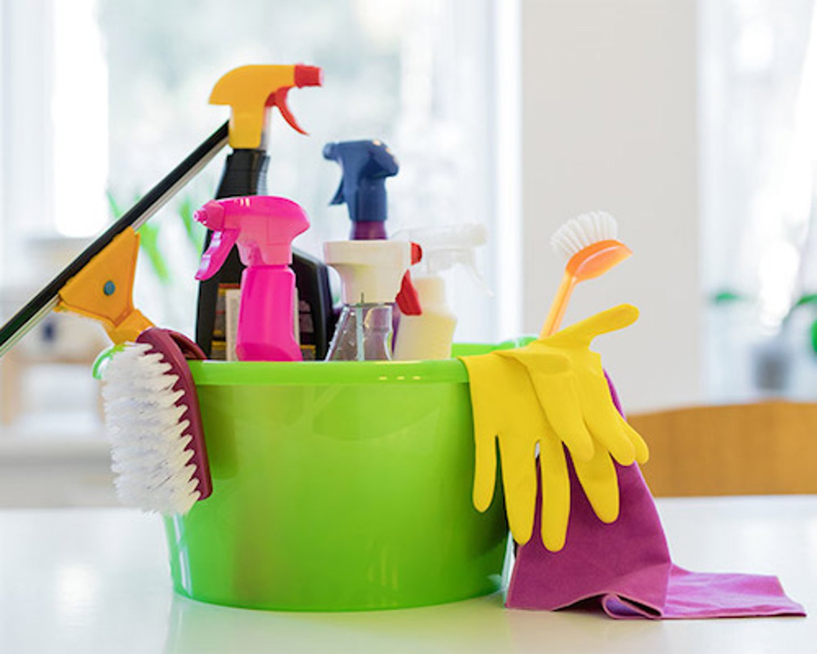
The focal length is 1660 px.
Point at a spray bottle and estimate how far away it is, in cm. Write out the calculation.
Position in the image: (252, 180)
Edge pixels: (228, 356), (255, 67)
Size in the image = sqrt((255 - 228)^2 + (356 - 67)^2) = 290 px
Physical size ≈ 24.9 cm
Depth = focal length * physical size / size in the image = 1660 * 24.9 / 290 = 142.5 cm
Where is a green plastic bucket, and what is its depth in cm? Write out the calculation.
Position in the image: (337, 488)
Edge pixels: (165, 520), (498, 493)
Size in the image = sqrt((498 - 165)^2 + (520 - 493)^2) = 334 px
Physical size ≈ 26.2 cm
Depth = focal length * physical size / size in the image = 1660 * 26.2 / 334 = 130.2 cm
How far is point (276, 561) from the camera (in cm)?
131.1
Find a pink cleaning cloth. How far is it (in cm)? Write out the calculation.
Position in the image: (631, 568)
Edge pixels: (521, 546), (802, 607)
Size in the image = sqrt((802 - 521)^2 + (607 - 546)^2) = 288 px
Physical size ≈ 23.3 cm
Depth = focal length * physical size / size in the image = 1660 * 23.3 / 288 = 134.3 cm
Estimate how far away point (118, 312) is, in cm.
133.2
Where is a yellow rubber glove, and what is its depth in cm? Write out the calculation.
Position in the image: (551, 420)
Edge pixels: (543, 543), (565, 330)
Size in the image = sqrt((565 - 543)^2 + (543 - 330)^2) = 214 px
Physical size ≈ 17.0 cm
Depth = focal length * physical size / size in the image = 1660 * 17.0 / 214 = 131.9 cm
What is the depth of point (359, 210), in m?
1.446
